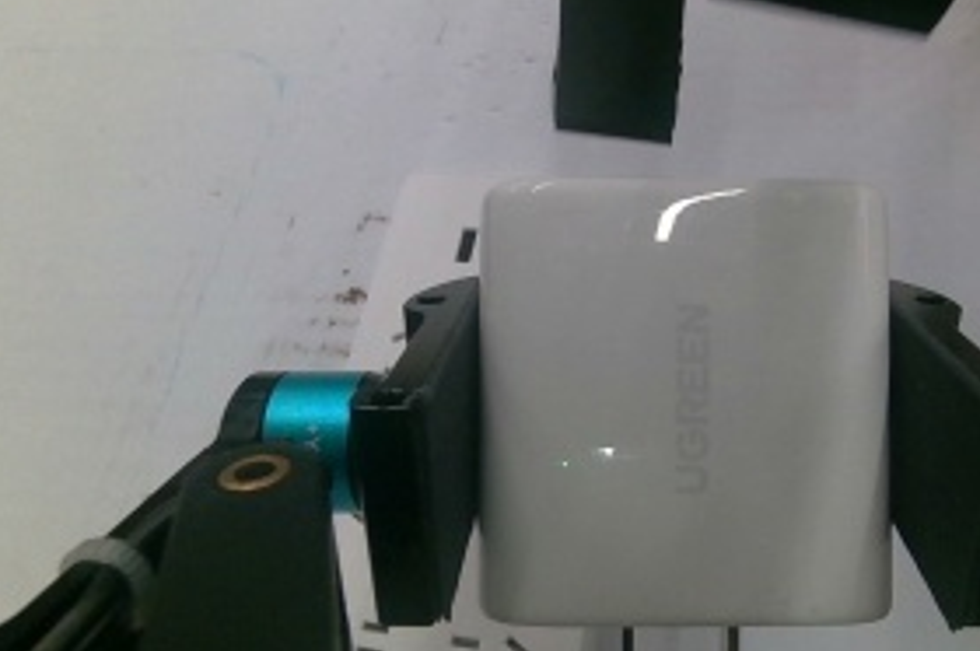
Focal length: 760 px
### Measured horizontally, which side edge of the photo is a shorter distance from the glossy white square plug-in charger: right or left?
right

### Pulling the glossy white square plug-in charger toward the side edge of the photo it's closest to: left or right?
right

